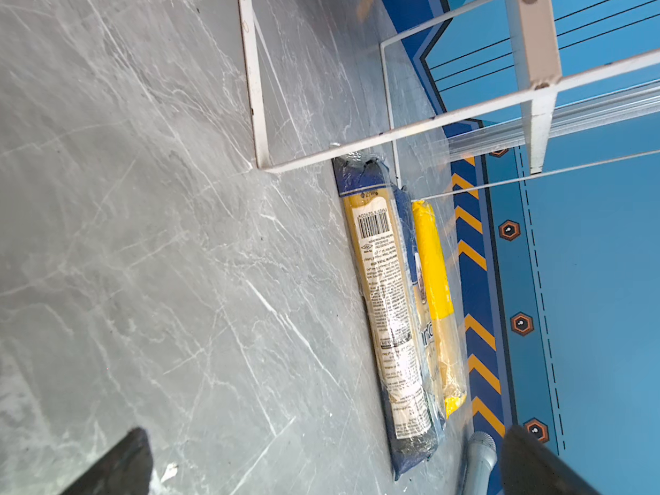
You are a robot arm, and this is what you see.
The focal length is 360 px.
Between point (204, 117) and point (66, 267), the one lying at greater depth is point (204, 117).
From the lens, point (12, 475) is about 0.109 m away.
The distance from the camera to point (553, 354) is 0.740 m.
Point (646, 149) has a depth from the camera of 0.743 m.
The range from the camera to point (530, 244) is 0.799 m.
Measured from the camera, point (472, 377) is 0.804 m away.
